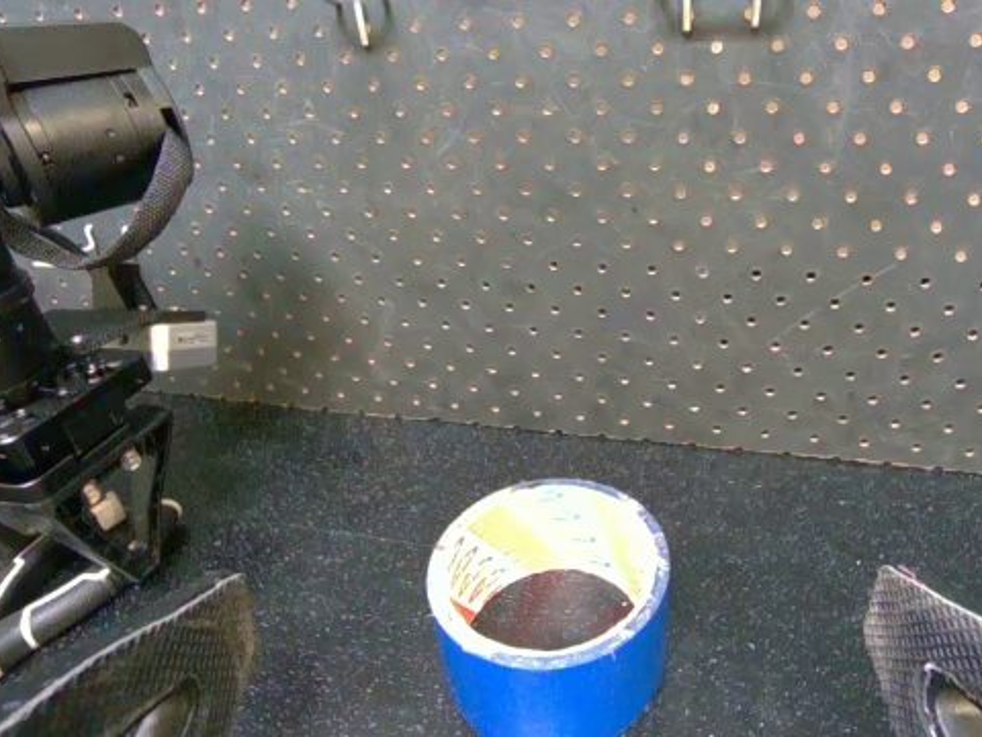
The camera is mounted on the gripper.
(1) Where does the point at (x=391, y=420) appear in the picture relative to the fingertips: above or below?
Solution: above
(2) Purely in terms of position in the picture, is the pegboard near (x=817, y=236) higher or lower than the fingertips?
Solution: higher
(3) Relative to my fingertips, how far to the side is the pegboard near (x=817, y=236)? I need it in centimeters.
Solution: 11.6 cm right
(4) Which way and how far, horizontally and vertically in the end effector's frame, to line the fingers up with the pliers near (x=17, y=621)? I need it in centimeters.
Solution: 23.1 cm left, 14.9 cm down
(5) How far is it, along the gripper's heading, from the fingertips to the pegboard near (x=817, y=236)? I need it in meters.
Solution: 0.238 m
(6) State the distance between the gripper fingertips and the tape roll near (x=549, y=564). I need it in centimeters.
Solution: 21.1 cm
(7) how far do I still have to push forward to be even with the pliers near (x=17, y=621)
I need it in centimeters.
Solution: 11.9 cm
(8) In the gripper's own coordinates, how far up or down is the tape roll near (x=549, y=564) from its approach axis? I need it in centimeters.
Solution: 14.5 cm down
